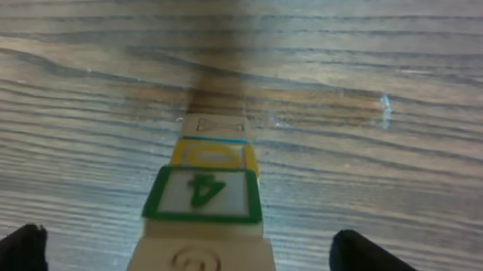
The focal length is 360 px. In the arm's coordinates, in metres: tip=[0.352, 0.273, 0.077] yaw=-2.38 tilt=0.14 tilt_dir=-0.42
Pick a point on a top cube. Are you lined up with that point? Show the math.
Top cube: pixel (227, 128)
Going straight down, the gripper lands at: (198, 246)
Gap right in the image ≈ 0.010 m
Gap up in the image ≈ 0.010 m
Image right, in the arm's axes = (cos(yaw), sin(yaw)) = (cos(-2.38), sin(-2.38)) = (-0.724, -0.690)
Image up, in the arm's axes = (-sin(yaw), cos(yaw)) = (0.690, -0.724)
Move = gap right × image right + gap up × image up = 0.010 × (-0.724, -0.690) + 0.010 × (0.690, -0.724) = (0.000, -0.014) m
New position = tip + move = (0.352, 0.273) + (0.000, -0.014) = (0.352, 0.259) m
Distance to move = √(0.000² + (-0.014)²) = 0.014 m
Lined up (within 0.02 m)? 0.014 < 0.02, so yes
